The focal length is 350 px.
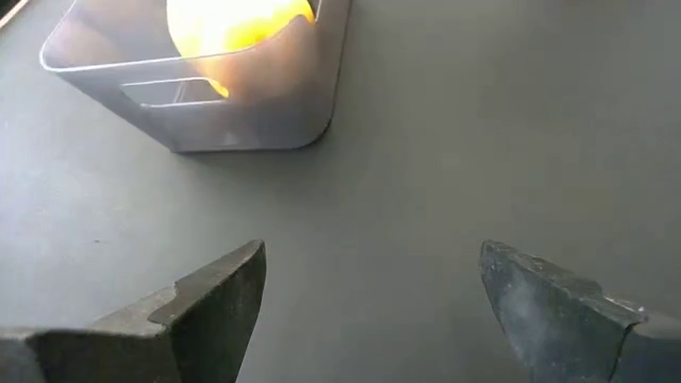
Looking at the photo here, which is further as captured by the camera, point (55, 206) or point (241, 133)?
point (55, 206)

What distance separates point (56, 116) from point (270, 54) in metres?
0.257

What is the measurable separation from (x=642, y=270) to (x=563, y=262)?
3.1 cm

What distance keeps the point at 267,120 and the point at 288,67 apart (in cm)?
3.6

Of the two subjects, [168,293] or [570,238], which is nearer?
[168,293]

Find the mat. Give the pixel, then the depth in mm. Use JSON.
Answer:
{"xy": [371, 261], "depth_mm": 176}

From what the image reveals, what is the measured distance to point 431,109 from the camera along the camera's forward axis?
209 mm

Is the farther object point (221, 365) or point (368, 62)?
point (368, 62)

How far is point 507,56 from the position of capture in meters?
0.215

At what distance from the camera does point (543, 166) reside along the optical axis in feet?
0.587

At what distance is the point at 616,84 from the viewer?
19.1 cm

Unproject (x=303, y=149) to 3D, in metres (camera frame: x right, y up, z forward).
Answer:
(-0.025, 0.028, 0.215)

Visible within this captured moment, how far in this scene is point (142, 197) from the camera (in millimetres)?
227

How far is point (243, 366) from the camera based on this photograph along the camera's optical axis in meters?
0.167

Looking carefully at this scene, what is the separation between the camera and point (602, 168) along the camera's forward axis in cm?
17.2

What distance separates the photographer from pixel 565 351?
0.071 meters

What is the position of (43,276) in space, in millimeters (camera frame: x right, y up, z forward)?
(-193, -52, 218)

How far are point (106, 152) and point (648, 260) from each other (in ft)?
1.099
